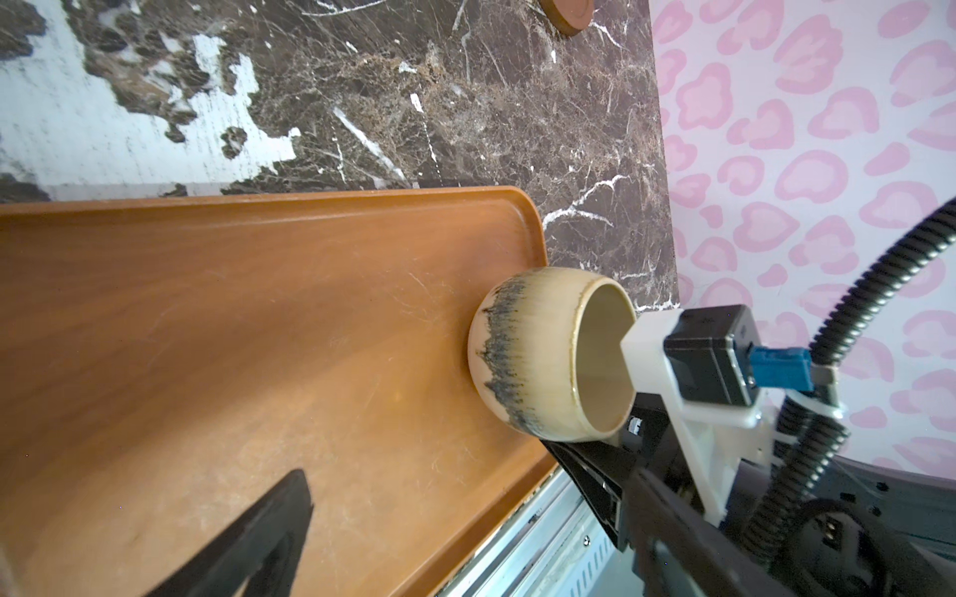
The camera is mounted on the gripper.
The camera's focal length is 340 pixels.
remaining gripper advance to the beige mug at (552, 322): 0.089 m
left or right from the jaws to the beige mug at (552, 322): right
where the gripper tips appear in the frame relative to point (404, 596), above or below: above
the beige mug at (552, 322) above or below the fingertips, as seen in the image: above
